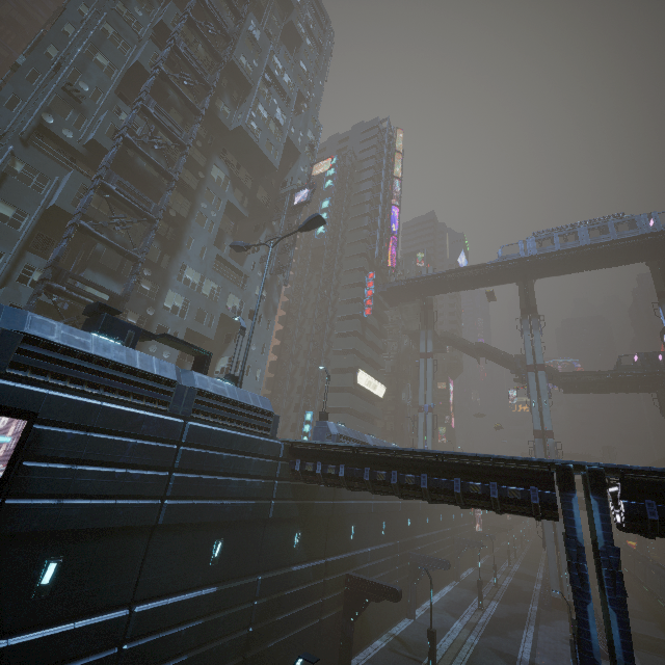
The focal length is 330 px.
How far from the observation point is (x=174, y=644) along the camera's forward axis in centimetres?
1175

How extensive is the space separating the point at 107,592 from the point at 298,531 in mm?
9907

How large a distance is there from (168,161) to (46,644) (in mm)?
30435

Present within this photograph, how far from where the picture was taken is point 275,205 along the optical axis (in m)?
42.6

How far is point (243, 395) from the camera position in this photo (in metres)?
16.6

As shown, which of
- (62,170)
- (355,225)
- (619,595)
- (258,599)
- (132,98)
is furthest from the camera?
(355,225)

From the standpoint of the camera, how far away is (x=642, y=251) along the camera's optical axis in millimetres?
42219

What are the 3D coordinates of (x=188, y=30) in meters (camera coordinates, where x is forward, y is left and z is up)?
(31.45, 13.61, 28.55)

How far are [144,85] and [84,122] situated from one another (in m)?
5.49

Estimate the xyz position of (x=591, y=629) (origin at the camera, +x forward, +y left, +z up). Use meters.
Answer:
(10.08, -7.86, -8.99)

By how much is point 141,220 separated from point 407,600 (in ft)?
126

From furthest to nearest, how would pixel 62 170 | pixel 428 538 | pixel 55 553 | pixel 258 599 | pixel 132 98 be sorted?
1. pixel 428 538
2. pixel 132 98
3. pixel 62 170
4. pixel 258 599
5. pixel 55 553

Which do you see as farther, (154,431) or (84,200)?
(84,200)

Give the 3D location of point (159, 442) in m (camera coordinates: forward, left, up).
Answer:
(12.27, 6.39, -4.05)

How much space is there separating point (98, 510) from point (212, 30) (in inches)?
1652

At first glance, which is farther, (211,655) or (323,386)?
(323,386)

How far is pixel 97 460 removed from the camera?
10.3 meters

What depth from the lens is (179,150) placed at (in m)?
29.3

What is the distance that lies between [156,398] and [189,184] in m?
26.2

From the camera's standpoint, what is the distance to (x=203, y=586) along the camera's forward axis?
13.4 m

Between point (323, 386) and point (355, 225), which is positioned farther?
point (355, 225)

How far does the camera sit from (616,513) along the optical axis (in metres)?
12.1

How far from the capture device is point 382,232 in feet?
219
